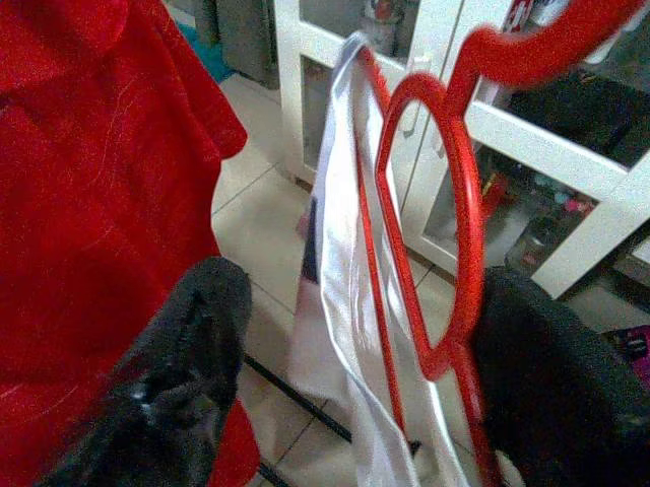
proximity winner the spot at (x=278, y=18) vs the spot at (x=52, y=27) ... The spot at (x=52, y=27).
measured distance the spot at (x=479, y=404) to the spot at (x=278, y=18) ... 887 millimetres.
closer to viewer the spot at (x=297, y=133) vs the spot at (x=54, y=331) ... The spot at (x=54, y=331).
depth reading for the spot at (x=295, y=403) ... 912 millimetres.
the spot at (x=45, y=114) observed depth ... 218 millimetres.
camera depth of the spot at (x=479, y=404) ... 81 millimetres.
